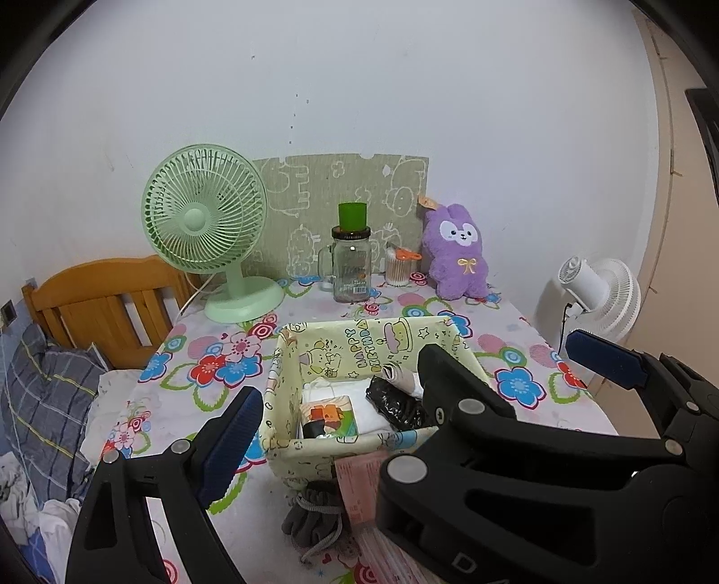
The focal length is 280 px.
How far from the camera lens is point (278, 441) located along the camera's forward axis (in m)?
0.176

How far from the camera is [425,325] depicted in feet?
1.041

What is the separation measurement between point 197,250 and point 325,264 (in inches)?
12.78

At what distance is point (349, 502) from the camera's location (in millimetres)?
183

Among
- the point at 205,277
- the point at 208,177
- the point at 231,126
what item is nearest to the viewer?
the point at 208,177

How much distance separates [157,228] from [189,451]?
422 mm

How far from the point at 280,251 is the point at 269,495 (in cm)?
52.4

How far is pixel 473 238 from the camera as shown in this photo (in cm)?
55.1

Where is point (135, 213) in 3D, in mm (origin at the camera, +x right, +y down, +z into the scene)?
(-579, -257, 489)

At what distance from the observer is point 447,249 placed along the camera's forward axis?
54.4 centimetres

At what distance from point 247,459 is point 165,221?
1.177ft

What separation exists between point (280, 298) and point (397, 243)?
0.302m

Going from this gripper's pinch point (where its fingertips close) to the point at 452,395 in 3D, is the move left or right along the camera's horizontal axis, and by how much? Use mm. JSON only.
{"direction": "right", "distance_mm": 28}

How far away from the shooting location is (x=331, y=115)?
1.547 feet

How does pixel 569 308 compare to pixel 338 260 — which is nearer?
pixel 338 260

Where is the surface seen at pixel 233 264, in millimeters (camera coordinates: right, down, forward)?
(-219, -84, 426)

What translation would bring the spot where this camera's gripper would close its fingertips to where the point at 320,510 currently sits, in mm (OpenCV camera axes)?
(-34, 124, 50)

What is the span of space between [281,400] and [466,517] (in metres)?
0.218

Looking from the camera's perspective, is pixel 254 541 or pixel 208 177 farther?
pixel 208 177

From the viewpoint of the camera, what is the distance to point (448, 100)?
1.533 feet

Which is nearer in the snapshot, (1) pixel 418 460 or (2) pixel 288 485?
(1) pixel 418 460

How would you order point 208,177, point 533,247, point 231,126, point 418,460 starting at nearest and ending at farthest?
point 418,460 < point 208,177 < point 231,126 < point 533,247

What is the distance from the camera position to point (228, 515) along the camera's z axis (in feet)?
0.636

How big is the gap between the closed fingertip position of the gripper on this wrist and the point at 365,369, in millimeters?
206

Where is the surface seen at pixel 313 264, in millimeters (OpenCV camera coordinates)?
(-116, -118, 647)

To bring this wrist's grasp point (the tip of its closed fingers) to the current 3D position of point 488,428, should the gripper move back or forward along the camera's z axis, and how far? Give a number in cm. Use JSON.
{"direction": "back", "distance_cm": 7.3}

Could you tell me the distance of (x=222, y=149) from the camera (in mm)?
306
